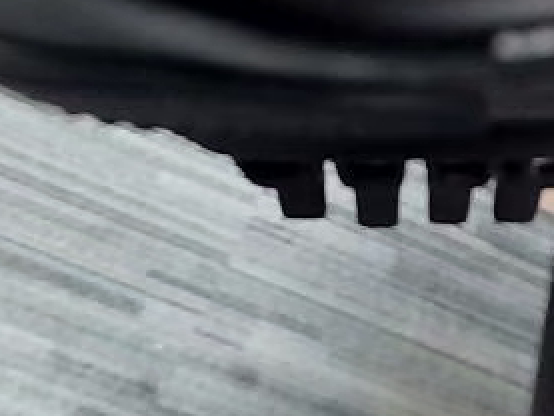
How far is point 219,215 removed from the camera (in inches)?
24.06

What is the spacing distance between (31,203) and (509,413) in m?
0.496

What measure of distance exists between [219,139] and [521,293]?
0.585 metres

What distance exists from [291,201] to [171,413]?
0.444 meters

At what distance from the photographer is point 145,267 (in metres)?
0.598

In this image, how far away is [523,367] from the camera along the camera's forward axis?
0.561 metres

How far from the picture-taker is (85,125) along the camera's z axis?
639mm

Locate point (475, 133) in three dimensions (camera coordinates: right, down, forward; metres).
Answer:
(0.020, -0.008, 0.058)

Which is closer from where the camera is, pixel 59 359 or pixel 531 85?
pixel 531 85

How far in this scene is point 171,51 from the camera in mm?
55

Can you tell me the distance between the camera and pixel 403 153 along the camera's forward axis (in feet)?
0.231

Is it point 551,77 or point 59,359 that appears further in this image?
point 59,359

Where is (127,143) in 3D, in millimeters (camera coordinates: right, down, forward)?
(-139, -61, 633)

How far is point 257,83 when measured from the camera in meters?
0.055

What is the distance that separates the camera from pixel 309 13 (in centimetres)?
5.0

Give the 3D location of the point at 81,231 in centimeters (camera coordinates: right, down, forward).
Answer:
(-17.3, 2.4, 60.8)

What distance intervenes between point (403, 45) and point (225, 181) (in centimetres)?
57.6

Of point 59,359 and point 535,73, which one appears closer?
point 535,73

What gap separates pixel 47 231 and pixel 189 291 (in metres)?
0.137

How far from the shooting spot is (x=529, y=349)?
1.856ft

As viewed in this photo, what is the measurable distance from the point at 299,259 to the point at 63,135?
25.2 cm
